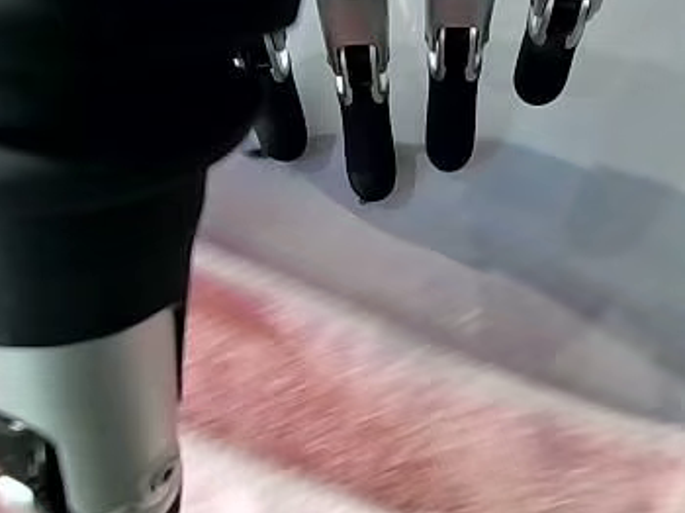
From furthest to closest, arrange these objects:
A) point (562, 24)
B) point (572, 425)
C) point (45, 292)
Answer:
point (572, 425)
point (562, 24)
point (45, 292)

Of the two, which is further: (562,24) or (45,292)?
(562,24)

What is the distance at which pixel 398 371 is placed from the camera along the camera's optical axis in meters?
0.197

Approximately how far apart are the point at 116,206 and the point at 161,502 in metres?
0.047

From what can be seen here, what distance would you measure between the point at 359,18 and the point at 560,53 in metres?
0.051

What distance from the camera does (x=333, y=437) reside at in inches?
7.97

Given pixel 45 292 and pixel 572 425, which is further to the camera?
pixel 572 425

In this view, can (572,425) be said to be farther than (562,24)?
Yes

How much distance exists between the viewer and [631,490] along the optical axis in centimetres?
22.1

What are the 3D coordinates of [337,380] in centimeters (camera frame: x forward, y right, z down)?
(19.6, -0.1, 4.0)

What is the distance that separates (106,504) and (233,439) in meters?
0.120

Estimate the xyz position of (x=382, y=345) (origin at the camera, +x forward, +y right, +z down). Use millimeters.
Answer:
(193, 13, 28)

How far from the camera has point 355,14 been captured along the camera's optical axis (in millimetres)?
135

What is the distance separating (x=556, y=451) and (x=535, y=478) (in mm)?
13

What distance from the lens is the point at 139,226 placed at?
0.069 meters

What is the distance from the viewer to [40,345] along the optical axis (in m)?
0.069

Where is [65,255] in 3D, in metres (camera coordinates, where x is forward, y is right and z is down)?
(0.065, -0.027, 0.000)

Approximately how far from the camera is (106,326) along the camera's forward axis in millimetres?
71

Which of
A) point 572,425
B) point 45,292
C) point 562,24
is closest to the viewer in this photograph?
point 45,292

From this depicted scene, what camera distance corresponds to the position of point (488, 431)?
8.12 inches

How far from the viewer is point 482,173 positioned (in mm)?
179
